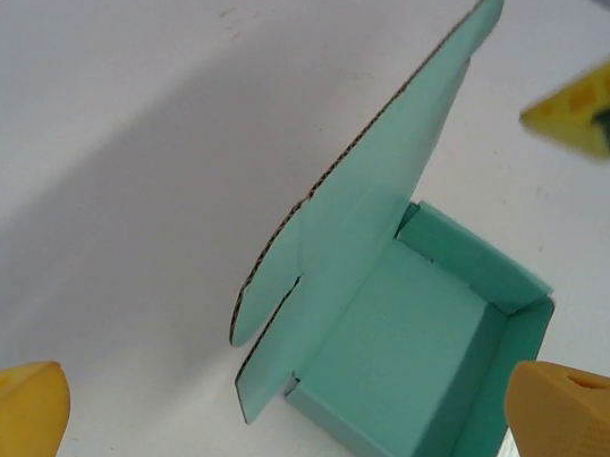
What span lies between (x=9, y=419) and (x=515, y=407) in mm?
96

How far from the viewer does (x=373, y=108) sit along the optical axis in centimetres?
39.2

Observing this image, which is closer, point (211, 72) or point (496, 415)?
point (496, 415)

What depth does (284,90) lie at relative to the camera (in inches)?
14.82

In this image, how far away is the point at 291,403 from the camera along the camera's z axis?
25.8 cm

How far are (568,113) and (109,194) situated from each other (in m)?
0.26

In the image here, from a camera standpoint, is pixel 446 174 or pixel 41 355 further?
pixel 446 174

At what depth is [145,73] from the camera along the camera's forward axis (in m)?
0.35

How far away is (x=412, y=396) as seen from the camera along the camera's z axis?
0.917 feet

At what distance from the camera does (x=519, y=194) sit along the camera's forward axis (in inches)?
15.12

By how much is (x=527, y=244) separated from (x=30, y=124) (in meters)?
0.38

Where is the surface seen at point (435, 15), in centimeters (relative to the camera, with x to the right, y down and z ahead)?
(14.1, -22.9, 48.0)

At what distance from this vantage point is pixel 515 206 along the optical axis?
0.38 meters

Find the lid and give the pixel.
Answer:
[374,211]

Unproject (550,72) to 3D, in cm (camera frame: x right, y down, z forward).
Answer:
(25.9, -16.5, 47.8)

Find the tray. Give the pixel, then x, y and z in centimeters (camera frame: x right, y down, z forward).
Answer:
(421,347), at (7.6, 7.8, 29.7)

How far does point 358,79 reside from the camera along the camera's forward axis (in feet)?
1.33

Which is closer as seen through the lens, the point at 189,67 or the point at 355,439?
the point at 355,439

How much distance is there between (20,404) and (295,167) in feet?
0.92
